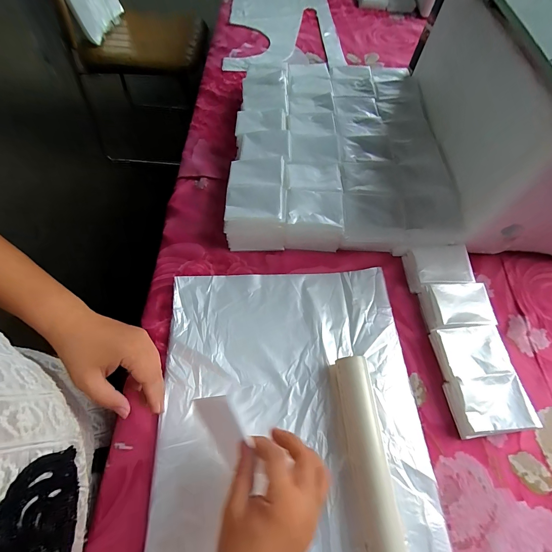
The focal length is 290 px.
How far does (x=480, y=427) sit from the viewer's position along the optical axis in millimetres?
342

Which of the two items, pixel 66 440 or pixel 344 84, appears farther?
pixel 344 84

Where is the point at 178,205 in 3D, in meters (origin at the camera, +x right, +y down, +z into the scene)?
(-0.174, -0.126, 0.519)

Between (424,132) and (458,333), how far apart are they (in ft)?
1.23

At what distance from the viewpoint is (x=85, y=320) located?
297mm

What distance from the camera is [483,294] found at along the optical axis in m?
0.42

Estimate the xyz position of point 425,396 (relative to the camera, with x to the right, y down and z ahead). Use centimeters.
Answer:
(19.4, 15.6, 37.8)

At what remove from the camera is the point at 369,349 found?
1.301 feet

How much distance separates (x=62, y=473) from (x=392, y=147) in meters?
0.60

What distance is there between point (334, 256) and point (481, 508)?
1.157 ft

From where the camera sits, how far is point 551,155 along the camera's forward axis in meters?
0.32

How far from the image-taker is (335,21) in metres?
0.88

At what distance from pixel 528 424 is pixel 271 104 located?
0.61 meters

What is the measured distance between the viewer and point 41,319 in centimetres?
29.0

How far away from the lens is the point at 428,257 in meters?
0.45

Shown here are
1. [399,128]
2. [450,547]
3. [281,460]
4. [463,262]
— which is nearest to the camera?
[281,460]

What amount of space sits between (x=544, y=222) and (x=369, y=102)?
365 mm

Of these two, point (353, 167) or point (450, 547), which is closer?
point (450, 547)

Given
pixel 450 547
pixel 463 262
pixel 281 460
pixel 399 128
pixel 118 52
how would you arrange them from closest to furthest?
pixel 281 460
pixel 450 547
pixel 463 262
pixel 399 128
pixel 118 52

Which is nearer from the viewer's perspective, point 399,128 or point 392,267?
point 392,267

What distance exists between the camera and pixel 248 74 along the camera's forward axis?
2.084ft

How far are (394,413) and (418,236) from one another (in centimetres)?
25.5

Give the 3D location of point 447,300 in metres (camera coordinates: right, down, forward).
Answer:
(0.244, 0.035, 0.414)
